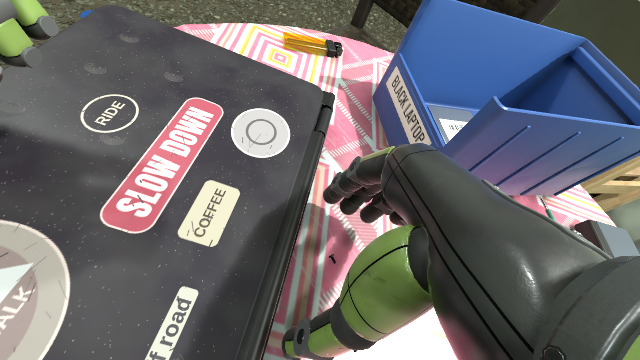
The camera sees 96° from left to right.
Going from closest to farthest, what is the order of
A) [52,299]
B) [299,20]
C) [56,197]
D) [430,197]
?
[430,197] → [52,299] → [56,197] → [299,20]

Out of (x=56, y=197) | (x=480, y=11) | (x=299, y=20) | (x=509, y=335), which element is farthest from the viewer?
(x=299, y=20)

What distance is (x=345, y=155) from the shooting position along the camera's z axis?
11.74 inches

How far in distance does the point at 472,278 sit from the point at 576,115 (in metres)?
0.402

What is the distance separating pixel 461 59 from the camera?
336mm

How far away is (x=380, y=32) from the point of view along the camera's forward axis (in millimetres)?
1795

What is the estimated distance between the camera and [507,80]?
378mm

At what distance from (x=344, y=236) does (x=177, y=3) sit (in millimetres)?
1571

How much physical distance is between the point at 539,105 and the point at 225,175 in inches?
16.49

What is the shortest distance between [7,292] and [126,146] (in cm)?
9.6

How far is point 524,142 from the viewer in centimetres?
23.4

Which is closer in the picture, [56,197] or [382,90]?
[56,197]

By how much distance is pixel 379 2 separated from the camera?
79.0 cm

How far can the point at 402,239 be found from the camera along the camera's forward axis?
0.096 m

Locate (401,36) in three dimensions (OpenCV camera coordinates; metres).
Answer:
(0.521, -0.917, 1.842)

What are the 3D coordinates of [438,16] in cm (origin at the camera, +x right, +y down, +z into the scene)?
(11.8, -16.2, 28.6)

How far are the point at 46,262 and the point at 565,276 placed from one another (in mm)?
210

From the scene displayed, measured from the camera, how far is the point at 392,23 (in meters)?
1.899

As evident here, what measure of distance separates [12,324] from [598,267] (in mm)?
214

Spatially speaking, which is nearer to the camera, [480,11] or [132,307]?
[132,307]

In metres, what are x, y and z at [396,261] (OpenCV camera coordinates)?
(0.025, 0.027, 0.094)

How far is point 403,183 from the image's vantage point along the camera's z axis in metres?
0.115

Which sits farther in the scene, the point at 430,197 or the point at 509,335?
the point at 430,197
